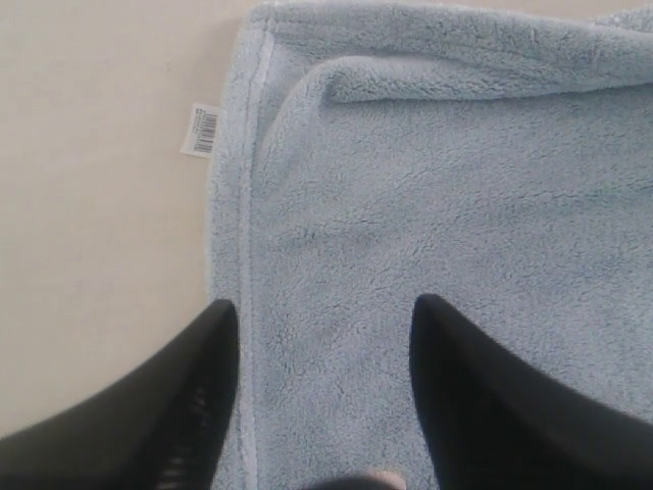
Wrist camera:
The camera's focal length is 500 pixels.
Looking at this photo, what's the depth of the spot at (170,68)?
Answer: 305 mm.
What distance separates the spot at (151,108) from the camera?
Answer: 299 mm.
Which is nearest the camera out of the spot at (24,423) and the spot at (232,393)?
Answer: The spot at (232,393).
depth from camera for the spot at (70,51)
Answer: 331 mm.
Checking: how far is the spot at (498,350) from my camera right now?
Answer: 90 mm.
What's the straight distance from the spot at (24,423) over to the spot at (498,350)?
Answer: 264 mm.
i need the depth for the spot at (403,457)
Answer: 210 mm.
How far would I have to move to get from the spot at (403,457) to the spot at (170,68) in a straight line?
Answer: 247 mm.
